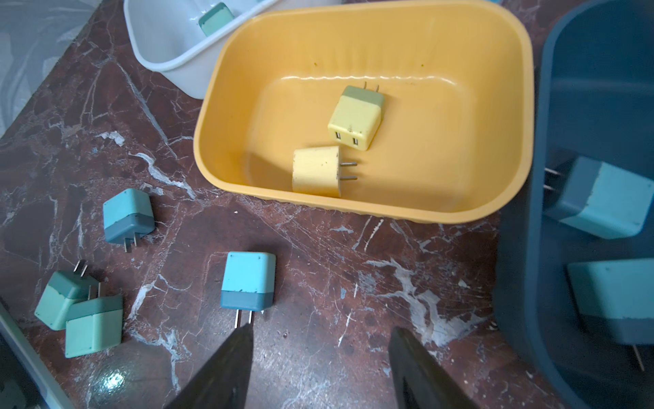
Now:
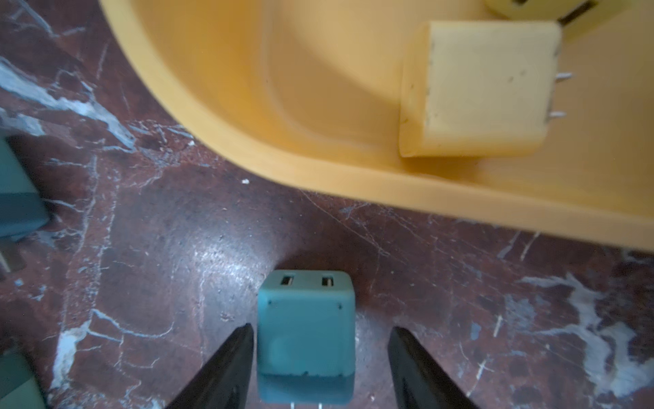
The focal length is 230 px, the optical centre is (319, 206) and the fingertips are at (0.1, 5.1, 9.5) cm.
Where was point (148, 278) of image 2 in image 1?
[185, 258]
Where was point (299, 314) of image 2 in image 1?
[242, 261]
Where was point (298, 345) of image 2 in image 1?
[239, 276]
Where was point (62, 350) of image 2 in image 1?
[139, 296]
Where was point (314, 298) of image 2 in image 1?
[249, 254]
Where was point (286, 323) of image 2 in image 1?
[236, 266]
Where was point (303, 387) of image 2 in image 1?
[239, 297]
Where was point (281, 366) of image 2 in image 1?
[230, 286]
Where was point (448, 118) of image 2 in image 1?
[300, 178]
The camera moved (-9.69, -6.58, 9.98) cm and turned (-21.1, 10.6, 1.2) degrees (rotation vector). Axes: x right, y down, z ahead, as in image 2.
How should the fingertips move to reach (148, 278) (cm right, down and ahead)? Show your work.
Match in image 1: (185, 258)
Lens distortion: small
With the camera's turn undone = (185, 258) rotated by (21.1, -10.6, -1.2) degrees = (124, 177)
Shift in y = 177 - 278 = -101 px
Pixels from centre = 177 - 206 = -29 px
Depth = (focal length * move down - pixels from centre * move ahead) / shift = (230 * (-6.58) - (-29) * 9.98) / (-101) = (-1513.4 - (-289.42)) / (-101) = -1223.98 / (-101) = 12.1 cm
Right of the camera ~ -9.0 cm
Down from the camera ~ 3.6 cm
From the fingertips = (right, down, depth) - fingertips = (-9.0, 3.6, 12.1) - (0.1, 5.1, 9.5) = (-9.1, -1.5, 2.6) cm
Between the fingers? no
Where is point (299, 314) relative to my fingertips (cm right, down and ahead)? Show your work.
Match in image 1: (242, 261)
Lens distortion: small
With the camera's turn undone = (242, 261) rotated by (21.1, -10.6, -1.2) degrees = (193, 178)
Shift in y = 178 - 314 = -136 px
Pixels from centre = 178 - 206 = -28 px
Depth = (focal length * move down - pixels from centre * move ahead) / shift = (230 * (-6.58) - (-28) * 9.98) / (-136) = (-1513.4 - (-279.44)) / (-136) = -1233.96 / (-136) = 9.1 cm
Right of the camera ~ -0.8 cm
Down from the camera ~ 4.0 cm
From the fingertips = (right, down, depth) - fingertips = (-0.8, 4.0, 9.1) - (0.1, 5.1, 9.5) = (-0.9, -1.1, -0.4) cm
Between the fingers? maybe
